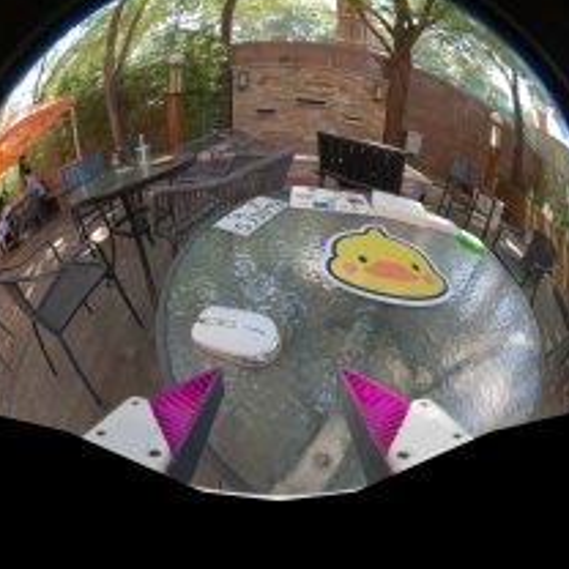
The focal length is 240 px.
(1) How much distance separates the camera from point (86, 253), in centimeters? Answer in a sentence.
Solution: Point (86, 253) appears at a camera distance of 159.3 centimeters.
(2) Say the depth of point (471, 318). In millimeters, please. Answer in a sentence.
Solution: The camera sees point (471, 318) at a depth of 299 millimeters.
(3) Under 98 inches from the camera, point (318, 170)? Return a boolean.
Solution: true
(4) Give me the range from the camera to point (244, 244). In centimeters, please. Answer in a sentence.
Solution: Measured from the camera, point (244, 244) is 41.0 centimeters away.
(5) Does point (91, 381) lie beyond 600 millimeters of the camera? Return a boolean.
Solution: true
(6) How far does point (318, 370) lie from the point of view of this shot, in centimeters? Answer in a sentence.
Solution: The z-distance from the camera to point (318, 370) is 24.1 centimeters.
